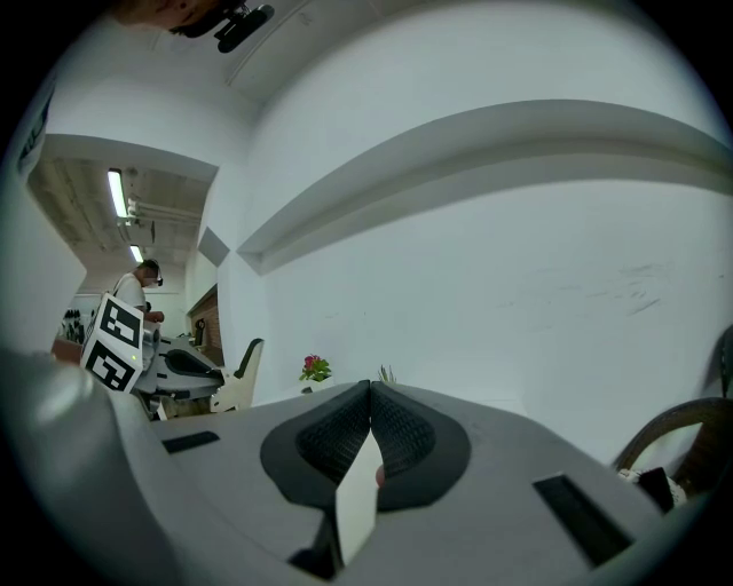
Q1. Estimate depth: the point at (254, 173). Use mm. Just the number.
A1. 823

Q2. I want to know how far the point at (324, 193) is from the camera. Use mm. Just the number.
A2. 583

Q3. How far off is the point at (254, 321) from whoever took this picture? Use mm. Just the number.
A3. 960

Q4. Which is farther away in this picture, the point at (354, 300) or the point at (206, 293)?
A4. point at (206, 293)

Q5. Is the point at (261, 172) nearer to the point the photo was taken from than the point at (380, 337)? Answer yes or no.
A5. no

